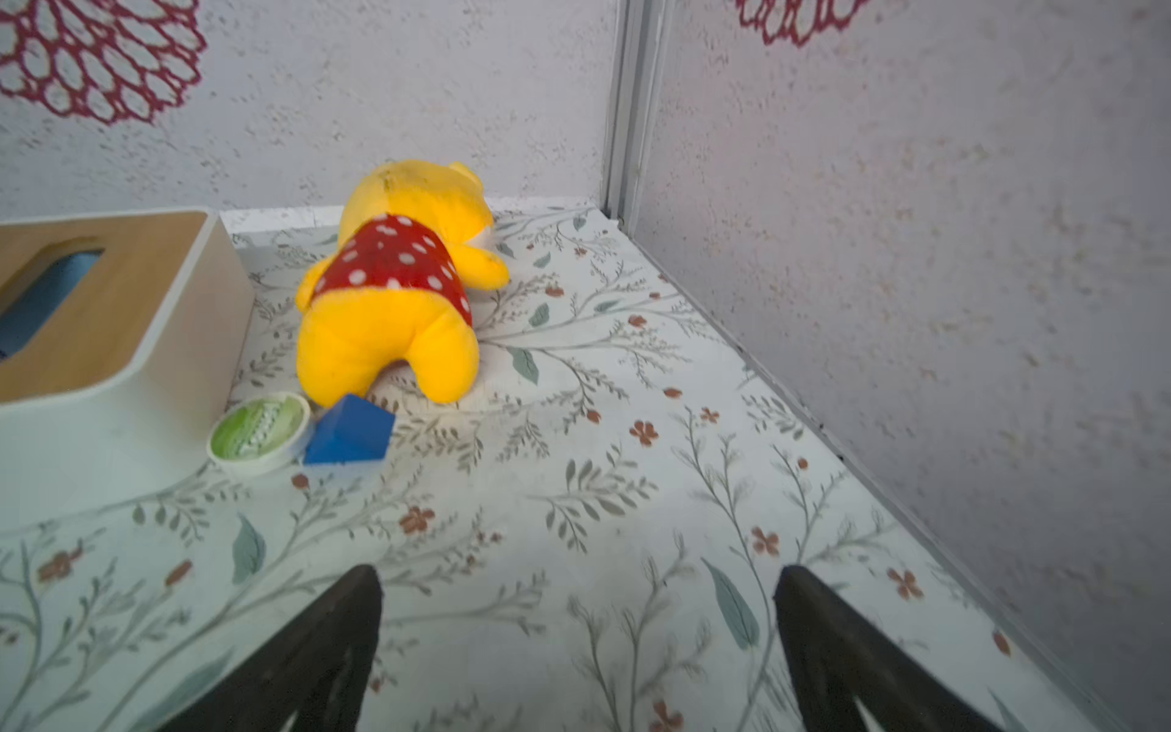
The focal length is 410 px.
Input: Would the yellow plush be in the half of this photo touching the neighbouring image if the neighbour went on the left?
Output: Yes
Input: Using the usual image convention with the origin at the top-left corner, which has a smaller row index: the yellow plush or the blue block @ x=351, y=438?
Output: The yellow plush
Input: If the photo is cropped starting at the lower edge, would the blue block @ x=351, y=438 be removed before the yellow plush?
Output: Yes
